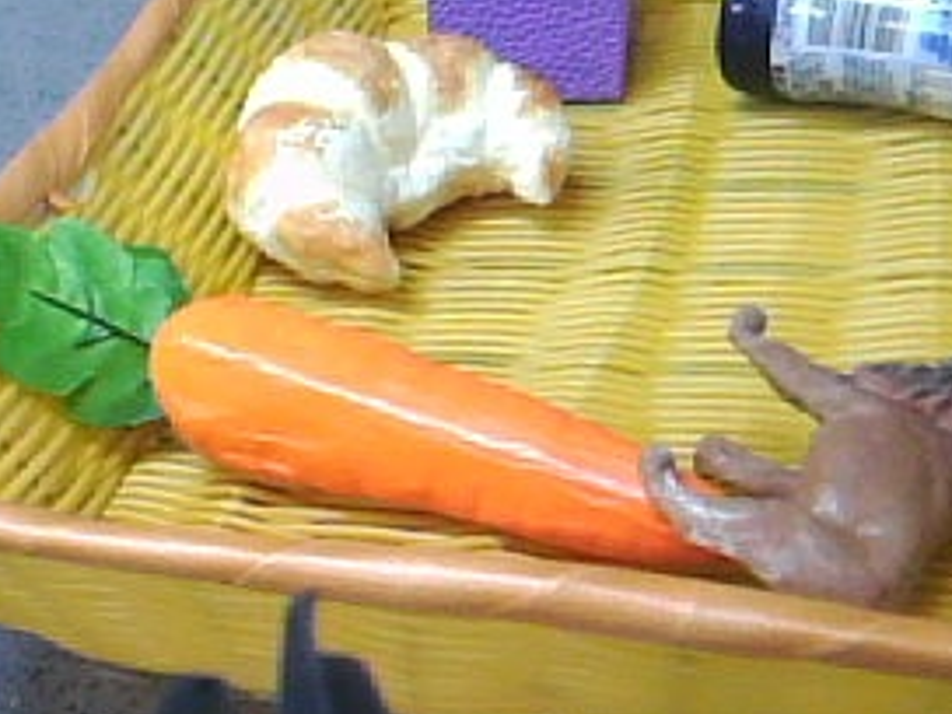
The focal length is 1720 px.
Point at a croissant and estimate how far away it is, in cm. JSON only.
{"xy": [369, 127], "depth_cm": 46.8}
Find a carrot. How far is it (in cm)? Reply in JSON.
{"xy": [292, 397], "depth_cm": 37.6}
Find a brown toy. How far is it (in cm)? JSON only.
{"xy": [943, 449], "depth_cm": 33.3}
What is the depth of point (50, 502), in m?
0.39
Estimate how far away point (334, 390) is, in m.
0.38
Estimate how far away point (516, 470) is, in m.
0.36
